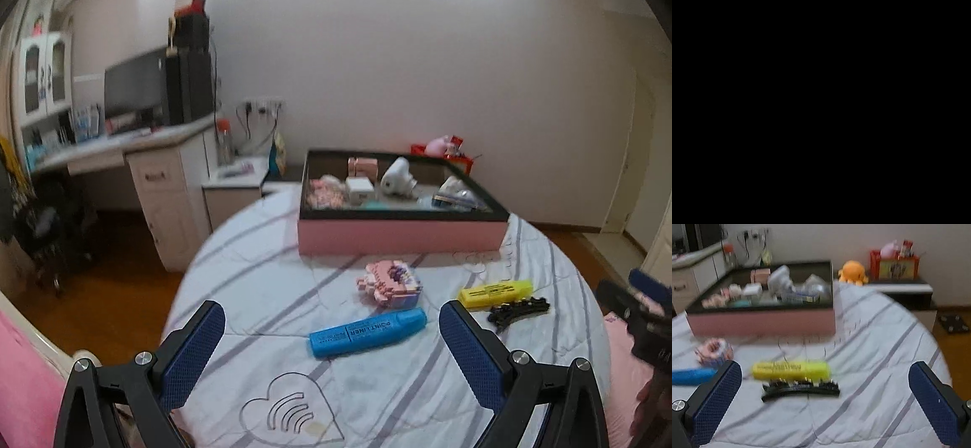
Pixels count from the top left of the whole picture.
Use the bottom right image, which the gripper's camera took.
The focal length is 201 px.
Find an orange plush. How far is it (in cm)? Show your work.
Location: (853, 272)
Edges: (840, 269), (866, 275)
Apparent span = sqrt((866 - 840)^2 + (275 - 269)^2) = 27 px
Actual span: about 16.7 cm
Distance = focal length * actual span / apparent span = 201 * 16.7 / 27 = 124.3 cm
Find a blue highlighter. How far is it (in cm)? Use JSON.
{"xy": [688, 376], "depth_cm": 22.2}
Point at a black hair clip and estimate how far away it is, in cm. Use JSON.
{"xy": [800, 389], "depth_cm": 21.8}
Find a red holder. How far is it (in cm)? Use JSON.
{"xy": [894, 264], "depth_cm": 125.7}
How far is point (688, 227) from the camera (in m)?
1.051
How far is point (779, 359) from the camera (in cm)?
27.4
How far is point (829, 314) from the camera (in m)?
0.306
